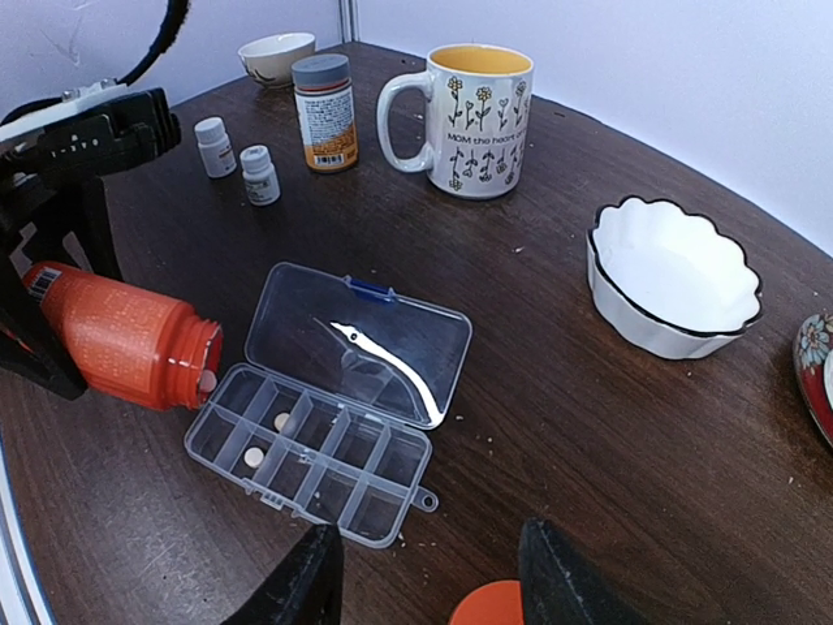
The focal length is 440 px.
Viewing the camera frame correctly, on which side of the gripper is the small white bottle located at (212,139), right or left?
left
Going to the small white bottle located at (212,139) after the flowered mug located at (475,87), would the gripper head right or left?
left
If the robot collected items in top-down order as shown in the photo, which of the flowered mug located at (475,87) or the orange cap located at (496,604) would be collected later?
the orange cap
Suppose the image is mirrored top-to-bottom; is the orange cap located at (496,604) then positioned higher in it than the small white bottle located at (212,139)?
yes
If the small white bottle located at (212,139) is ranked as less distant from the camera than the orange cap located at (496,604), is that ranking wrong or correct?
wrong
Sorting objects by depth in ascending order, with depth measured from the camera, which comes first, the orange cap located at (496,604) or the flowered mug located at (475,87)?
the orange cap
